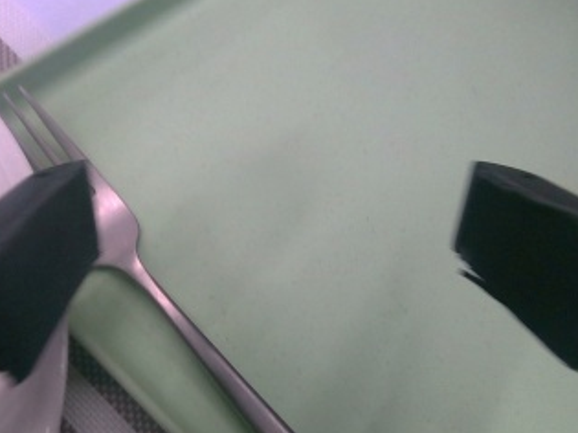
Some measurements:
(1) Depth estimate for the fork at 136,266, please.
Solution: Approx. 13.2 centimeters
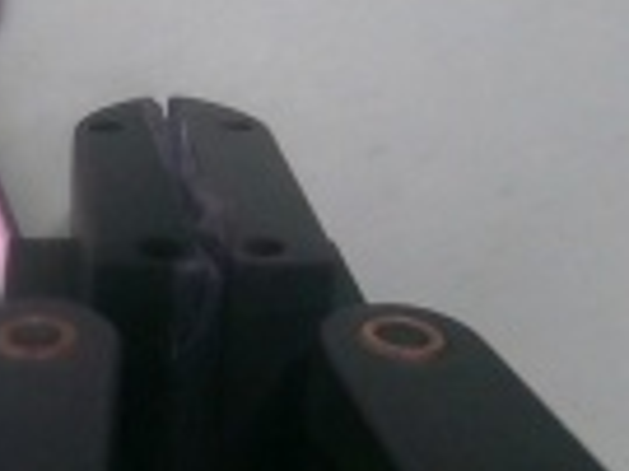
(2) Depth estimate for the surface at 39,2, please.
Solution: Approx. 11.1 centimeters
